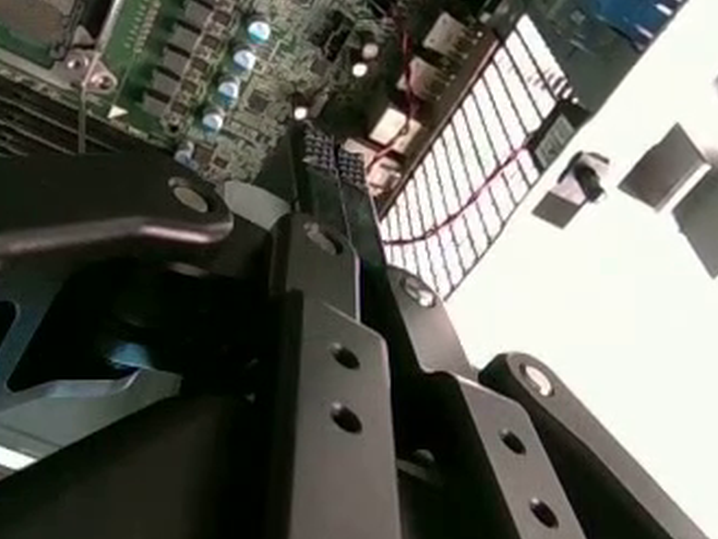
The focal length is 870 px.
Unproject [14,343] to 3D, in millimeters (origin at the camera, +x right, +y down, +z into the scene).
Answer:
(-40, 8, 96)

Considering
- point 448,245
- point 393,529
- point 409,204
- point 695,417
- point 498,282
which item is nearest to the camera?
point 393,529

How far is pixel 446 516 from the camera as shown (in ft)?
0.32

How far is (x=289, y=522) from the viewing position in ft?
0.23

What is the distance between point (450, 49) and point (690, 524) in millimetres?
243

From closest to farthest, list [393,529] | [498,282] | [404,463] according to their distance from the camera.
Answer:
[393,529]
[404,463]
[498,282]

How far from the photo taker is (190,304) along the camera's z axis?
11.5 cm

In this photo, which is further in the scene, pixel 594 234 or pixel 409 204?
pixel 594 234

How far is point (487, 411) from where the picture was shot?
0.11 m

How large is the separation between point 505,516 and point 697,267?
375 mm

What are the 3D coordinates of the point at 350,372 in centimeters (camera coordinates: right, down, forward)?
(-0.1, 1.1, 9.6)

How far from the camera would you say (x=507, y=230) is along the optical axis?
215 mm

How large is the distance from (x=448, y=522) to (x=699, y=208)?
34.7 cm

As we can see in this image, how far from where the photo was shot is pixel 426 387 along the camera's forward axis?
11.2 centimetres

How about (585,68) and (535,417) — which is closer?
(535,417)

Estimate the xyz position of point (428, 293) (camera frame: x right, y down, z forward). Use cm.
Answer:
(1.1, 0.4, 13.8)

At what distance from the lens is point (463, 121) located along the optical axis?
11.99 inches

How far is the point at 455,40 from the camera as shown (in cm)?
32.8

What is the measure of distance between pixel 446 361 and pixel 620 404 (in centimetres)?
38.7

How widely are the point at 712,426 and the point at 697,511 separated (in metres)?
0.07

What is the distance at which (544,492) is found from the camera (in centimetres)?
9.7

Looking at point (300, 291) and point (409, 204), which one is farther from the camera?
point (409, 204)
